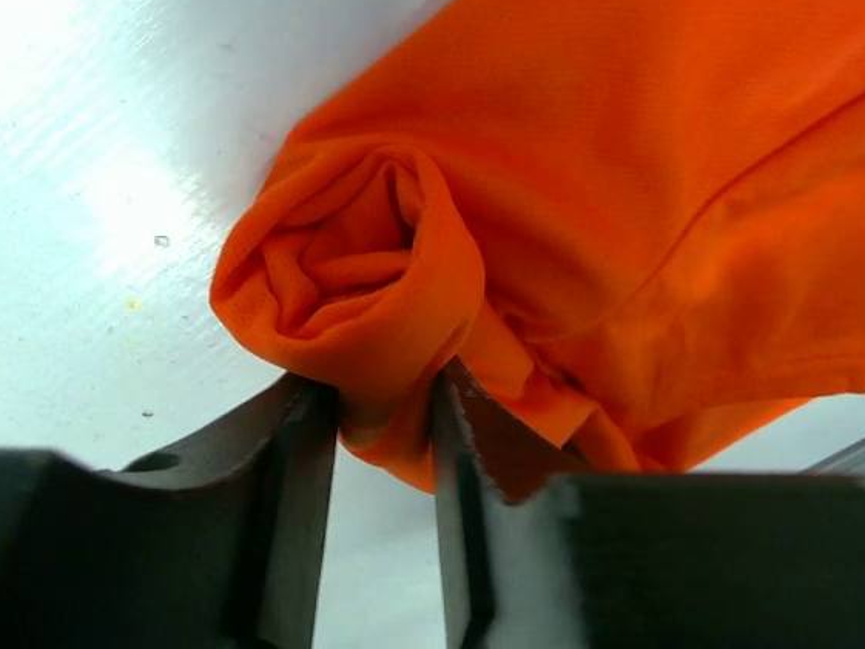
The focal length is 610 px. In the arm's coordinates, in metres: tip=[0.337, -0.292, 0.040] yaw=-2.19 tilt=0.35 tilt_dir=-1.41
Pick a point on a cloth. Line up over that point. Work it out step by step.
Cloth: at (617, 185)
Going straight down, the gripper lands at: (387, 354)
Gap right in the image ≈ 0.064 m
Gap up in the image ≈ 0.033 m
Image right, in the arm's axes = (cos(yaw), sin(yaw)) = (cos(-2.19), sin(-2.19)) = (-0.580, -0.814)
Image up, in the arm's axes = (-sin(yaw), cos(yaw)) = (0.814, -0.580)
Move = gap right × image right + gap up × image up = 0.064 × (-0.580, -0.814) + 0.033 × (0.814, -0.580) = (-0.010, -0.071) m
New position = tip + move = (0.337, -0.292) + (-0.010, -0.071) = (0.327, -0.363) m
Distance to move = √((-0.010)² + (-0.071)²) = 0.072 m
Lined up before moving (within 0.02 m)? 0.072 ≥ 0.02, so no
